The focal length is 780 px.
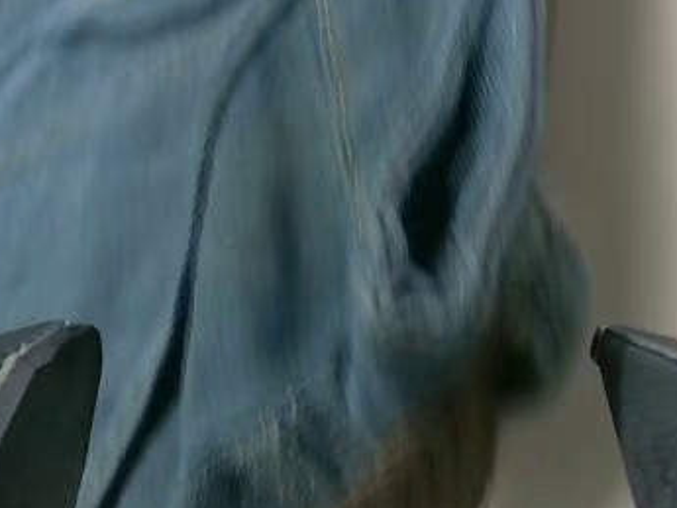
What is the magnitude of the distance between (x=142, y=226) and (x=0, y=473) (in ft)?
0.444

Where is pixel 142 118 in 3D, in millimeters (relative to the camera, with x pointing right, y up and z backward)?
(-56, 38, -217)

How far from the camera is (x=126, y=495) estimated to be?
0.158 m

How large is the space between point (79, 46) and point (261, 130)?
0.120m

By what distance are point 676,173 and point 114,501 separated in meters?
0.127

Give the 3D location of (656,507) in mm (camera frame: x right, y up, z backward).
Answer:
(36, -29, -86)

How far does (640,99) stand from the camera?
14.1 cm

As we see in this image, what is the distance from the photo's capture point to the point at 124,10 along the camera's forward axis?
247 mm

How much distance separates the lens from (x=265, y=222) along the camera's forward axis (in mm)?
159

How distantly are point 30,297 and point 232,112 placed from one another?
86 mm

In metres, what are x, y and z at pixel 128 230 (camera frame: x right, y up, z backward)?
(-0.055, 0.006, -0.199)

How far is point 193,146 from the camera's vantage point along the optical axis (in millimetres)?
191

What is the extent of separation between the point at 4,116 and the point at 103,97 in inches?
2.63

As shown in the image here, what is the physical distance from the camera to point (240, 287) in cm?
15.3

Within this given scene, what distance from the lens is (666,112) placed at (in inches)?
5.43

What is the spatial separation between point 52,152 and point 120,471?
125mm

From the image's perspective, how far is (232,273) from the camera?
156 millimetres

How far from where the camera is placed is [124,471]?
16.1 centimetres
